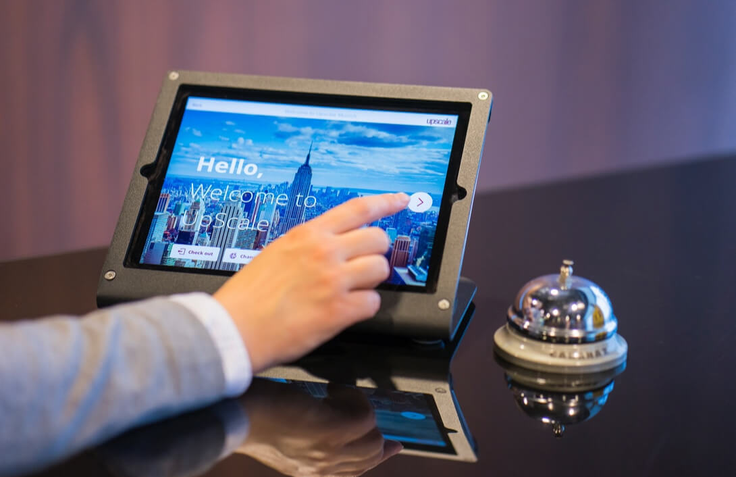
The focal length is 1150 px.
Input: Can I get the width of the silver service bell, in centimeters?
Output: 8 cm
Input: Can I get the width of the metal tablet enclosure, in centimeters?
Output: 25 cm
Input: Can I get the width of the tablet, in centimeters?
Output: 26 cm
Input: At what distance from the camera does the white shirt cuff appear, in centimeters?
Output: 67 cm
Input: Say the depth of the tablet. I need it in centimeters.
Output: 85 cm
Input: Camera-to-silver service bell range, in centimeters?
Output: 75 cm
